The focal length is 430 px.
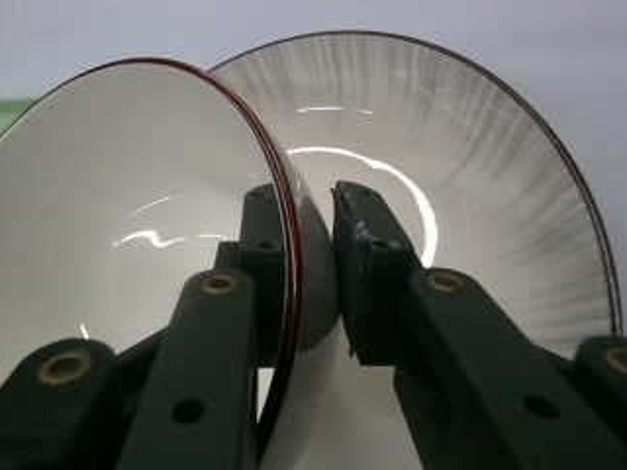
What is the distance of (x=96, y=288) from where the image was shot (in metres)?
0.170

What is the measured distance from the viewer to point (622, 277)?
110 mm

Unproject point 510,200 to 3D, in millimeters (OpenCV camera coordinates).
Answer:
(50, -9, 112)

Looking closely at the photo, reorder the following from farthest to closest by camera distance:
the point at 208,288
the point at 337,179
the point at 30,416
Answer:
1. the point at 337,179
2. the point at 208,288
3. the point at 30,416

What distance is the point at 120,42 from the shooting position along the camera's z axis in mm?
270

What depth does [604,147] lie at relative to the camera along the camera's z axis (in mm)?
123

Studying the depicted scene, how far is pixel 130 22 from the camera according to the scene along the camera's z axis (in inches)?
10.80

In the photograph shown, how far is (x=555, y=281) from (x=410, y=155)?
0.057 meters

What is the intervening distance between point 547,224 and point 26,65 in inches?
15.40

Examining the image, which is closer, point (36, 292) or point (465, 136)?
point (465, 136)

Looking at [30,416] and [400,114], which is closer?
[30,416]

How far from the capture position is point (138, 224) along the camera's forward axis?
6.68 inches

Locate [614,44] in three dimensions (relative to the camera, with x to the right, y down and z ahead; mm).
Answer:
(89, -57, 132)

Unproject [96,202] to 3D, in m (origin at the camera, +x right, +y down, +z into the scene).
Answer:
(-0.086, -0.013, 0.164)

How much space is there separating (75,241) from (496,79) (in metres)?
0.159

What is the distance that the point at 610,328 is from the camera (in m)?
0.082

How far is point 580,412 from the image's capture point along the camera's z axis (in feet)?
0.167

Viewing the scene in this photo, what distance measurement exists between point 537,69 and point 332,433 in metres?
0.129

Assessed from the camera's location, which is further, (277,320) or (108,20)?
(108,20)

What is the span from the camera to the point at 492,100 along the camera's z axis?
110 millimetres

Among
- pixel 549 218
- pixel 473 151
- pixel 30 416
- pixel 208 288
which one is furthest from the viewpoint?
pixel 473 151

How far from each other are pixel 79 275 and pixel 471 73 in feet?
0.521

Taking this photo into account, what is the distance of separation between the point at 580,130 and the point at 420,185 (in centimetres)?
4.7
